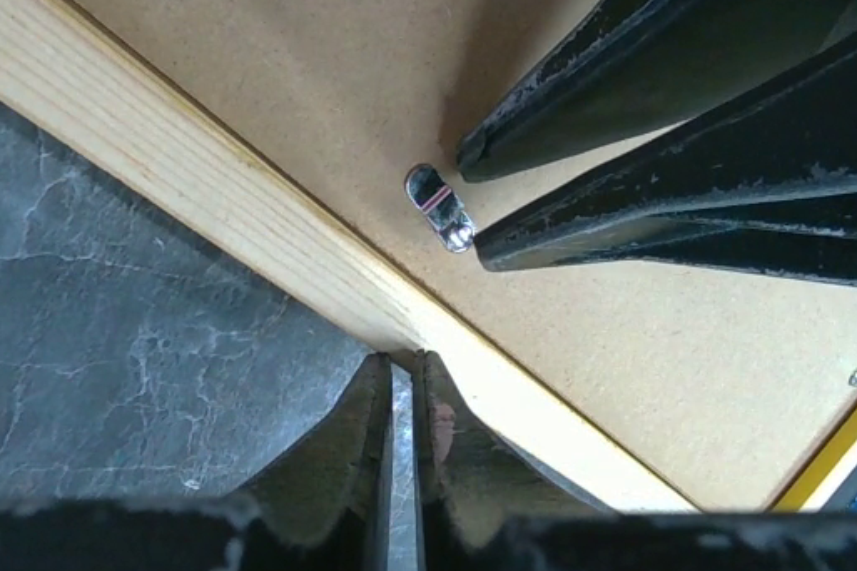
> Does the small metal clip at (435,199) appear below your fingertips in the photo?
no
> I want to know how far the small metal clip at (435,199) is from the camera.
144 mm
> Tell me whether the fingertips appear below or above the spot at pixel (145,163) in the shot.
below
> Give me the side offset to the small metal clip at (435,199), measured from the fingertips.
right 7 mm
